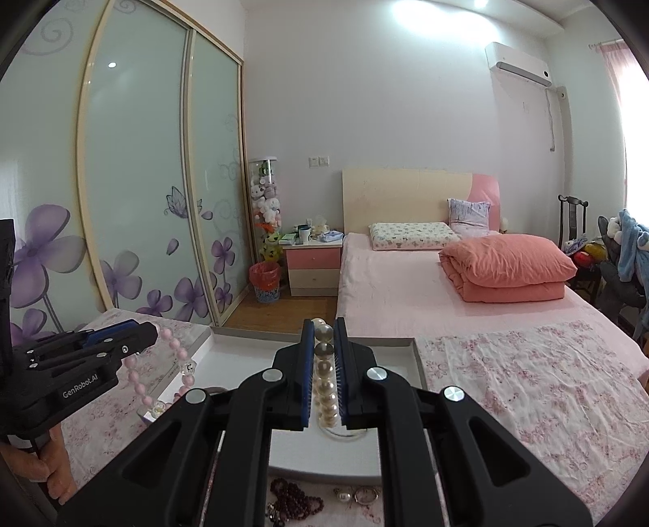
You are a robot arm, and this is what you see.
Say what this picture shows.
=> A bedroom is seen from behind a black gripper holding a beaded bracelet over a pale tray, with another gripper at the left.
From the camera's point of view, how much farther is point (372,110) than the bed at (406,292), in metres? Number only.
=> 0.7
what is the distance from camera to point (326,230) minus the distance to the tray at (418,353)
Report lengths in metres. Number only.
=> 1.8
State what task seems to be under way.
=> Grippers are being used to pick up and sort beaded jewelry around a tray.
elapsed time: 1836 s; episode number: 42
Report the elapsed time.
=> The elapsed time is 1836 s.
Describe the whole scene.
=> In a bedroom with white walls, a bed with pink bedding stands beside a small pink and white nightstand, and a wardrobe with purple flowers on its sliding doors lines the left side. In front, black grippers handle beaded jewelry around a pale tray on a floral cloth. An air conditioner is mounted high on the wall, and a chair with things piled on it stands near the window.
